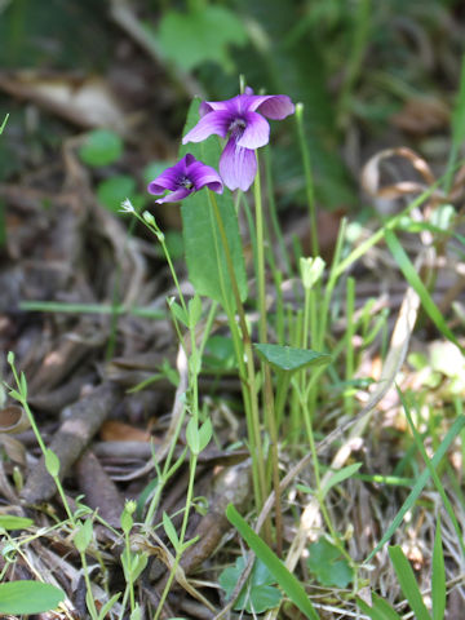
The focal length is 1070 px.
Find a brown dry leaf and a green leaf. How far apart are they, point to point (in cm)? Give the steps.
Brown dry leaf: at (397, 186), depth ≈ 30.3 cm
Green leaf: at (208, 229), depth ≈ 24.6 cm
Difference in the image plane ≈ 5.5 cm
Depth difference = 30.3 − 24.6 = 5.7 cm
Distance = √(difference in the image plane² + depth difference²) = √(5.5² + 5.7²) = 7.9 cm
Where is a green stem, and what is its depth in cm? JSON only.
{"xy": [249, 364], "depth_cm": 22.7}
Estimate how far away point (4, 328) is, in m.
0.32
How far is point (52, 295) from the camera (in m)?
0.35
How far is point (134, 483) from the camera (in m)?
0.26
